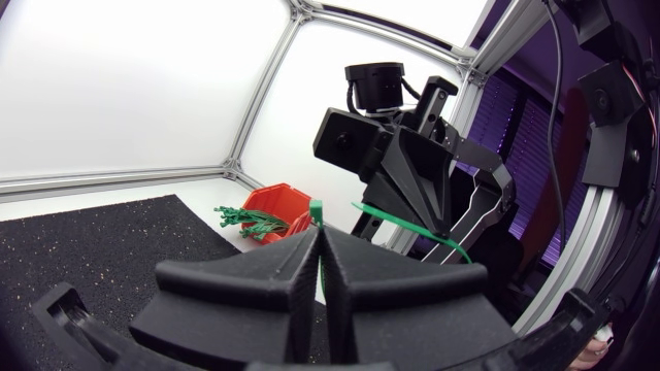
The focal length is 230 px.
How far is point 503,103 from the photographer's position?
1948 millimetres

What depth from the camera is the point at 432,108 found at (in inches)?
6.17

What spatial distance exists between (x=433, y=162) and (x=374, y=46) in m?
0.76

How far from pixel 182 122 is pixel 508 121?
2884 millimetres

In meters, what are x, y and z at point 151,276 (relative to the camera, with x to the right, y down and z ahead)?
(-0.291, 0.187, 0.292)

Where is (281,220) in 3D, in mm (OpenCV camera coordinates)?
(-127, 168, 735)

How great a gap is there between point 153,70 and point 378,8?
0.71 m

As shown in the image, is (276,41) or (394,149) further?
(276,41)

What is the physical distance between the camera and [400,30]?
72.4 cm

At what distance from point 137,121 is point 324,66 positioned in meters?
0.67

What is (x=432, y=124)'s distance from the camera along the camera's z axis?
0.16 meters

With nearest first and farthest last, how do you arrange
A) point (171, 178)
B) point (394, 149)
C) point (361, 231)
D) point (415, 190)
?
point (415, 190), point (394, 149), point (361, 231), point (171, 178)

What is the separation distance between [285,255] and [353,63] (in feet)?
2.77

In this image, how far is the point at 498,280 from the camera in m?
0.97

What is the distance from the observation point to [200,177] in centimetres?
77.8

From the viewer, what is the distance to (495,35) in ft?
1.25

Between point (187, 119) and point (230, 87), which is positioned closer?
point (187, 119)

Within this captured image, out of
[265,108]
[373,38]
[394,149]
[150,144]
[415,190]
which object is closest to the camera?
[415,190]

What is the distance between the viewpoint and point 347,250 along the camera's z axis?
0.07 meters

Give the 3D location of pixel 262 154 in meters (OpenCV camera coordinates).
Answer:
(-0.233, -0.056, 0.921)

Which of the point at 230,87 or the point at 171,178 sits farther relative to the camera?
the point at 230,87

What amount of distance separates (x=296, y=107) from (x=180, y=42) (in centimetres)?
48.9

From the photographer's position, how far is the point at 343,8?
0.75 m
